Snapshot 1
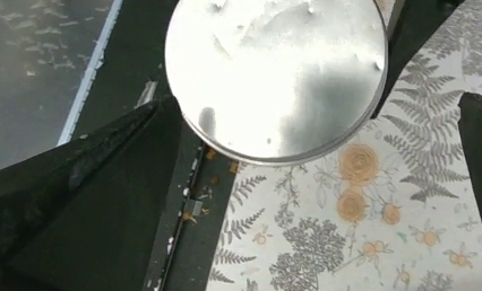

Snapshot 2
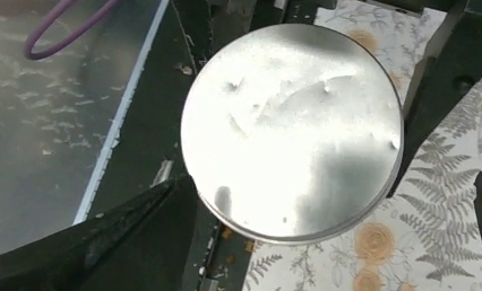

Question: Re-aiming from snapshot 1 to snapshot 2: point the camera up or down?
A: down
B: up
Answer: B

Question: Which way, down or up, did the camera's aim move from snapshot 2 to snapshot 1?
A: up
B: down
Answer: B

